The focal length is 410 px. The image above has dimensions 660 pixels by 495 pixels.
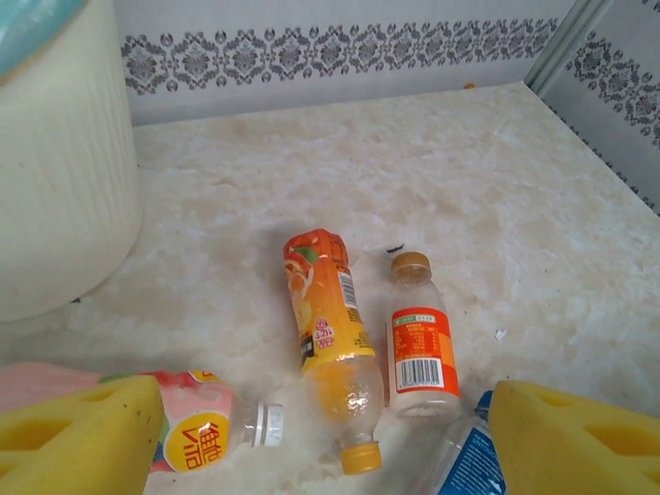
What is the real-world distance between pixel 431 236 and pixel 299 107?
0.855ft

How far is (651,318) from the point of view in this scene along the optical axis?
483 millimetres

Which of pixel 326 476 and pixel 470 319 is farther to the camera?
pixel 470 319

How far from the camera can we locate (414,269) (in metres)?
0.405

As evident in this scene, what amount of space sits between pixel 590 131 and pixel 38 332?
861mm

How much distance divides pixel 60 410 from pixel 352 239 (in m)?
0.397

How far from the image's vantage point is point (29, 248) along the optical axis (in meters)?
0.276

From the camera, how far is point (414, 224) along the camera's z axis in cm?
49.0

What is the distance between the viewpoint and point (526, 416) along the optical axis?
7.9cm

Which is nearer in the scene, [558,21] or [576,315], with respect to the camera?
[576,315]

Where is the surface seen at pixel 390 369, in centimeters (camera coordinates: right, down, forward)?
(5.7, 10.1, 34.4)

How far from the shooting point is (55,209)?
0.878ft

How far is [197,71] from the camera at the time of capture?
48.0 cm

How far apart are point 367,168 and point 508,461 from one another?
1.539ft

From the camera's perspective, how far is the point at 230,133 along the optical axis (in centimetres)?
51.5

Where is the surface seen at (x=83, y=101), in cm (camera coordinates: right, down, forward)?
(-14.2, -8.8, 23.8)

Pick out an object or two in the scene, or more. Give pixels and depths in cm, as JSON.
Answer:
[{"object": "blue-label bottle", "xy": [470, 464], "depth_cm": 29.3}, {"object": "red-label bottle", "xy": [418, 344], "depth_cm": 33.7}, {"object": "orange bottle", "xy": [327, 330], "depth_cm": 32.7}, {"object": "pink bottle", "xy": [202, 439], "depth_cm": 26.6}]

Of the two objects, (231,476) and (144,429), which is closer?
(144,429)
